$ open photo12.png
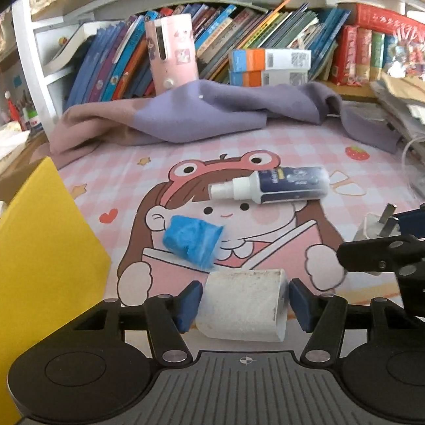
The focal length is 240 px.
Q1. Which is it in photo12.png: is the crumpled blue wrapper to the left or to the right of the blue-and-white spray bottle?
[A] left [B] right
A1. A

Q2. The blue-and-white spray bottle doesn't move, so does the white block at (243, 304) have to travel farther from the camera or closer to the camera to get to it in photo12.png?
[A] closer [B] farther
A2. B

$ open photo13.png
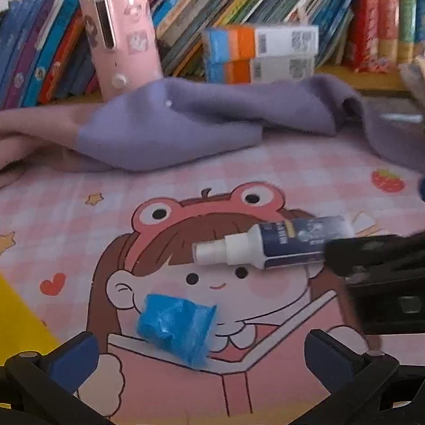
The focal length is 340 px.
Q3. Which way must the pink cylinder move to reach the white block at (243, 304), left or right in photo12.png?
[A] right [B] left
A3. A

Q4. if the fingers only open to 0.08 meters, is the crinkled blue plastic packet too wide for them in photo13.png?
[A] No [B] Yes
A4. A

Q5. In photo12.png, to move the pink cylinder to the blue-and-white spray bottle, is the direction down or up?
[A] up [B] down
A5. B

